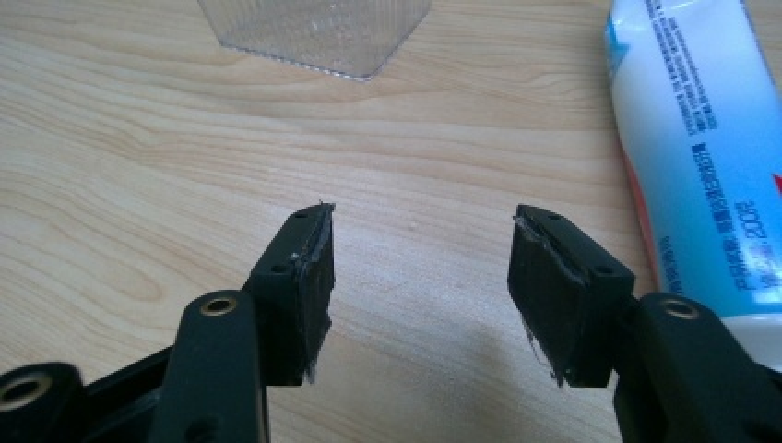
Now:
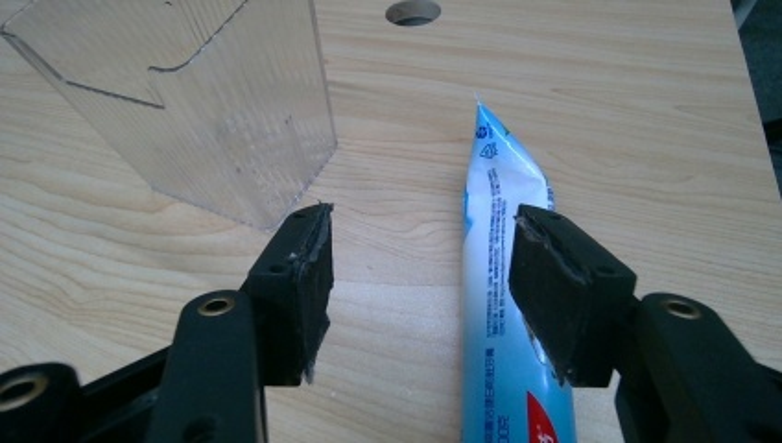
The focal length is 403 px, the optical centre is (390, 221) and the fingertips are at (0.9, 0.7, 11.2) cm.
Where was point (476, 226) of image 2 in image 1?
[636, 48]
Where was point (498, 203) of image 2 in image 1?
[663, 23]
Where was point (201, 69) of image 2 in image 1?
out of view
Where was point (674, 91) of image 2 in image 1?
out of view
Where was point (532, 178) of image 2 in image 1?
out of view
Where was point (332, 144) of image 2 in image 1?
[425, 6]
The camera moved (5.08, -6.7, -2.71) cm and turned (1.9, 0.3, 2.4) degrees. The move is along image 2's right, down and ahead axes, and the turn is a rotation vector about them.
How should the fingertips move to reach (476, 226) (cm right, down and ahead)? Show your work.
Match in image 1: (636, 48)
Lens distortion: small
Corrected for the turn = (636, 48) rotated by (-1.9, -0.3, -2.4) degrees = (623, 54)
Shift in y = 54 − 226 = -172 px
Pixels from centre = 54 − 221 = -167 px
Depth = (focal length × move down − pixels from centre × move ahead) / shift = (403 × (-6.7) − (-167) × (-2.71)) / (-172) = (-2700.1 − 452.57) / (-172) = -3152.67 / (-172) = 18.3 cm
Right of the camera = (x − centre x) × depth / focal length = (476 − 390) × 18.3 / 403 = 3.9 cm
Down from the camera = (y − centre y) × depth / focal length = (226 − 221) × 18.3 / 403 = 0.2 cm
From the fingertips = (right, down, depth) − fingertips = (3.9, 0.2, 18.3) − (0.9, 0.7, 11.2) = (3.0, -0.5, 7.1) cm
Would the fingertips close on that exact spot? no
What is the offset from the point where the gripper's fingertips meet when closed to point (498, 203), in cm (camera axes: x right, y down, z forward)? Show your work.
Match in image 1: (663, 23)
Lens distortion: small
Corrected for the turn = (663, 23) rotated by (-1.9, -0.3, -2.4) degrees = (648, 29)
Shift in y = 29 − 203 = -174 px
Pixels from centre = 29 − 221 = -192 px
Depth = (focal length × move down − pixels from centre × move ahead) / shift = (403 × (-6.7) − (-192) × (-2.71)) / (-174) = (-2700.1 − 520.32) / (-174) = -3220.42 / (-174) = 18.5 cm
Right of the camera = (x − centre x) × depth / focal length = (498 − 390) × 18.5 / 403 = 5.0 cm
Down from the camera = (y − centre y) × depth / focal length = (203 − 221) × 18.5 / 403 = -0.8 cm
From the fingertips = (right, down, depth) − fingertips = (5.0, -0.8, 18.5) − (0.9, 0.7, 11.2) = (4.1, -1.5, 7.3) cm
Would the fingertips close on that exact spot? no
